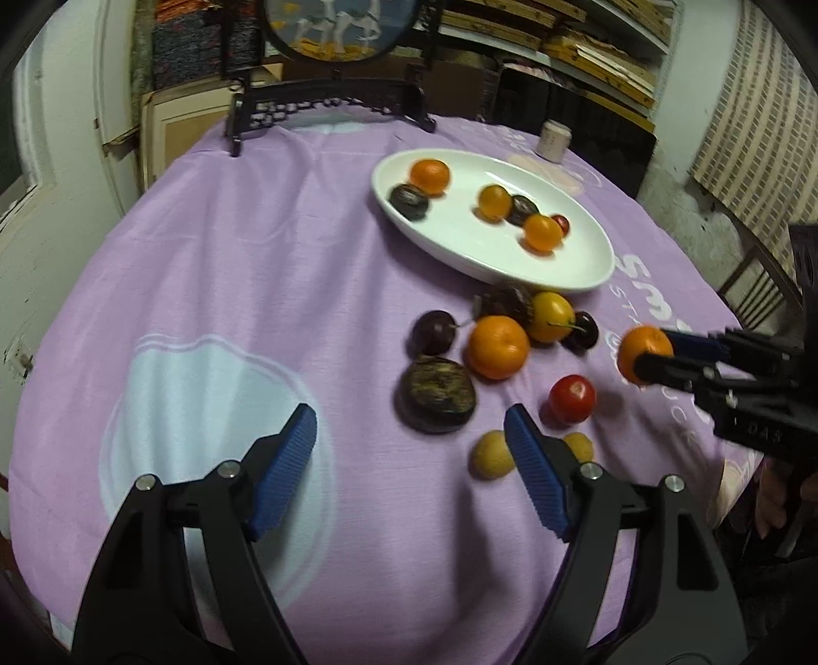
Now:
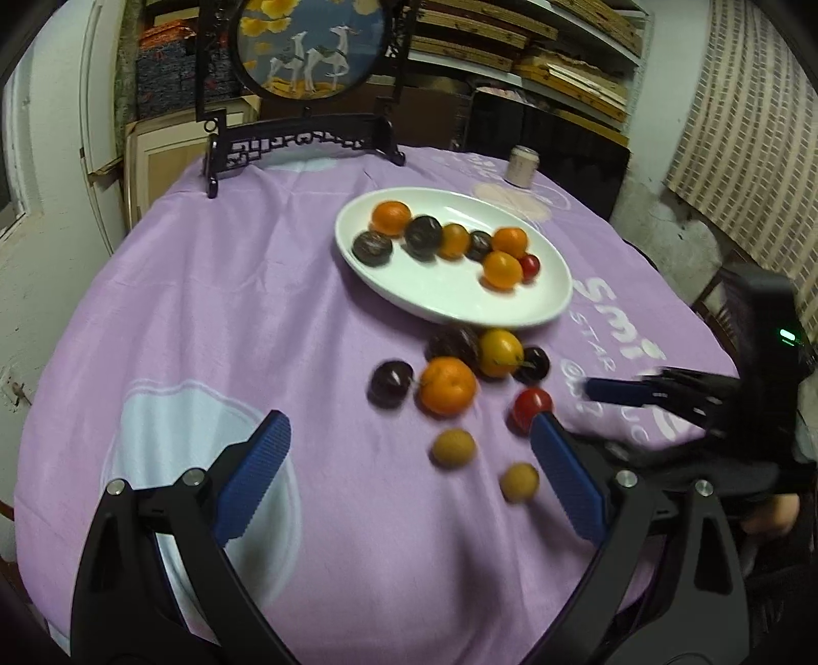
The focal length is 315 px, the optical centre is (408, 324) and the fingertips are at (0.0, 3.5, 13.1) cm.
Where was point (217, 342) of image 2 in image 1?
[241, 294]
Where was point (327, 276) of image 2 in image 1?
[363, 229]
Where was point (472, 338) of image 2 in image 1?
[525, 297]
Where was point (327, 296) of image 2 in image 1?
[366, 248]
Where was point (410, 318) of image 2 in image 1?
[454, 275]
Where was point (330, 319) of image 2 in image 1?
[368, 271]
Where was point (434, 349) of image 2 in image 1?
[483, 307]
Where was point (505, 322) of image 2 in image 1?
[554, 283]
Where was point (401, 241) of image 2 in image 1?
[439, 200]
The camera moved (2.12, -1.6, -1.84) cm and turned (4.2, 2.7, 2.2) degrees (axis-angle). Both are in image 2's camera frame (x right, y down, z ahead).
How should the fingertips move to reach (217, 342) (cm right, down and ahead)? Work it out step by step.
Match in image 1: (241, 294)
Lens distortion: too large to triangulate
Estimated depth ≈ 20.9 cm
Right of the camera ≈ -14.7 cm
Down from the camera ≈ 1.4 cm
From the fingertips = (right, down, depth) - fingertips = (-14.7, 1.4, 20.9) - (0.0, 3.5, 13.1) = (-14.7, -2.1, 7.8) cm
Would closing now pinch that exact spot? no
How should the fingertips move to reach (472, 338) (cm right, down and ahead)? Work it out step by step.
Match in image 1: (525, 297)
Lens distortion: too large to triangulate
Estimated depth ≈ 21.7 cm
Right of the camera = (x - centre x) * depth / focal length = (472 - 408) * 21.7 / 315 = 4.4 cm
Down from the camera = (y - centre y) * depth / focal length = (338 - 324) * 21.7 / 315 = 1.0 cm
From the fingertips = (right, down, depth) - fingertips = (4.4, 1.0, 21.7) - (0.0, 3.5, 13.1) = (4.4, -2.5, 8.6) cm
Would closing now pinch that exact spot? no
